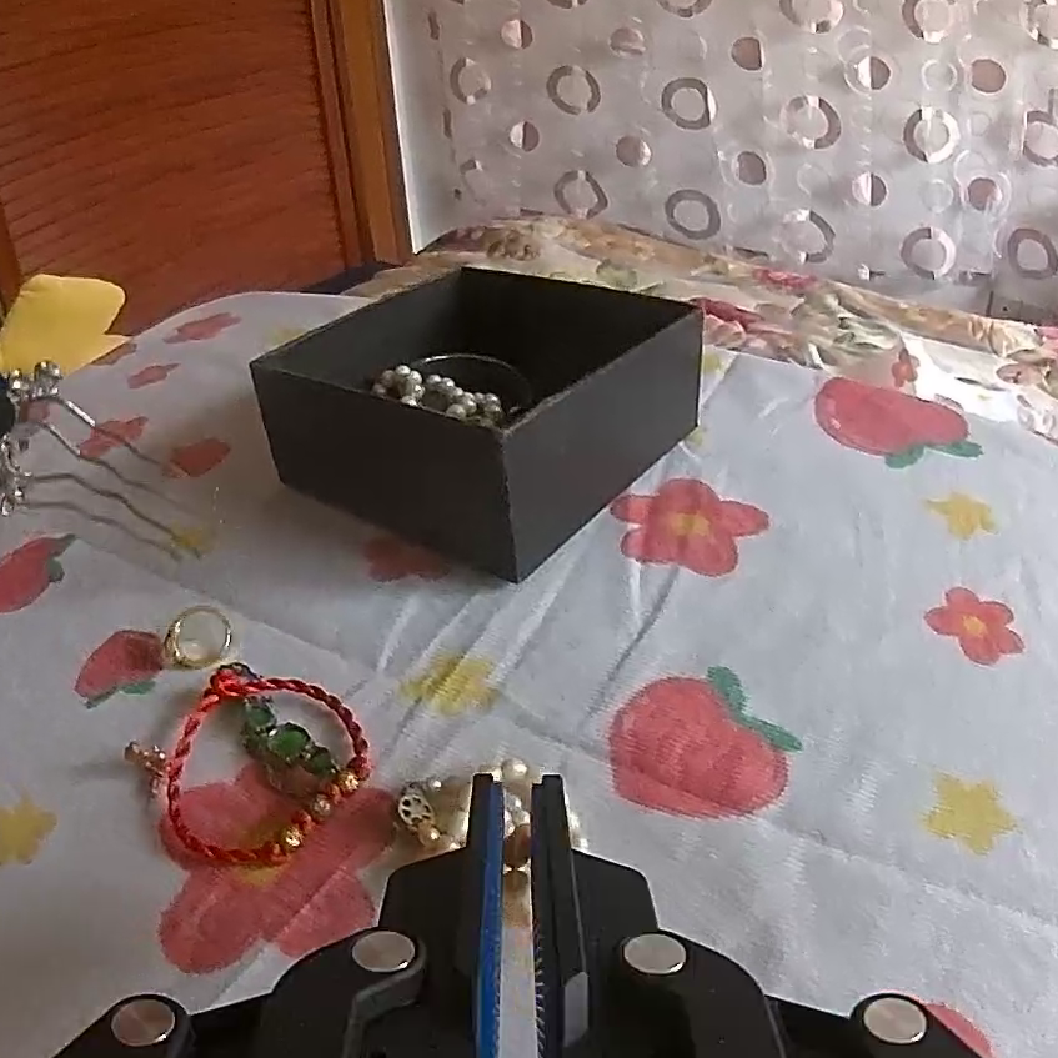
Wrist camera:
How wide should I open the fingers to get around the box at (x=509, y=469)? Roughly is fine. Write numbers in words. sixteen centimetres
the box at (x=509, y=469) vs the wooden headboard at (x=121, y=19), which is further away the wooden headboard
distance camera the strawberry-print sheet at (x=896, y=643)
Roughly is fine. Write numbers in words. twenty-two centimetres
